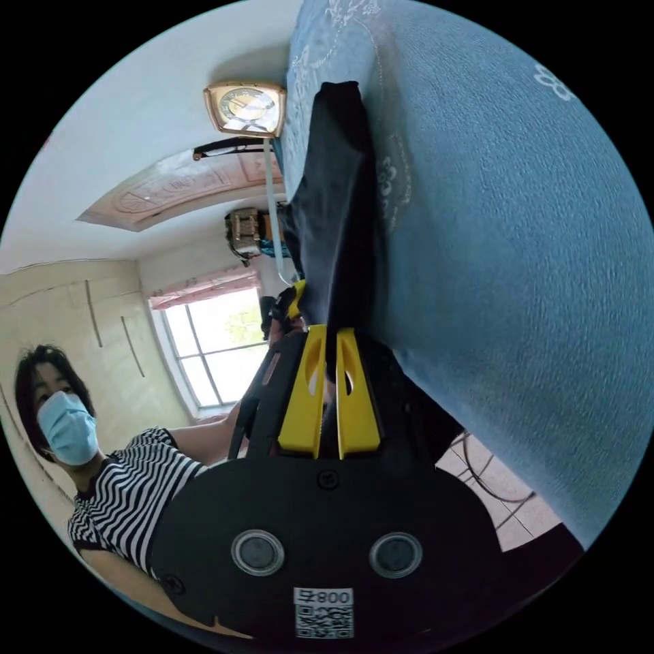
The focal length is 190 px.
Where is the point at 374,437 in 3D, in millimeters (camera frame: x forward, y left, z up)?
(62, -16, -37)

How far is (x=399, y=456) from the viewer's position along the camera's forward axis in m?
0.055

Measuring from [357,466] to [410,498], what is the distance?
0.060 feet

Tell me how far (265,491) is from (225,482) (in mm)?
13

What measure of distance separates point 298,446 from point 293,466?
0.012 metres

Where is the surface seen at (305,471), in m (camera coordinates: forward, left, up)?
(0.046, 0.007, -0.039)

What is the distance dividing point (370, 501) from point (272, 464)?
3.0cm

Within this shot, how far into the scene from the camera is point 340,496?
4.0 cm

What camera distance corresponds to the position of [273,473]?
0.045 metres

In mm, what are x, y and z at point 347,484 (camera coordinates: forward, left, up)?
(43, -5, -41)

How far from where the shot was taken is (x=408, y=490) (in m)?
0.040

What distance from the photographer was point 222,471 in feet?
0.141

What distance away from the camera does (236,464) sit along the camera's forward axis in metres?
0.046

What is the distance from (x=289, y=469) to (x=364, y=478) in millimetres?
21

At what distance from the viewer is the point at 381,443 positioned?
0.199ft

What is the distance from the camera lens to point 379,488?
0.042 meters

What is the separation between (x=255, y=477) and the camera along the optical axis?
43 millimetres
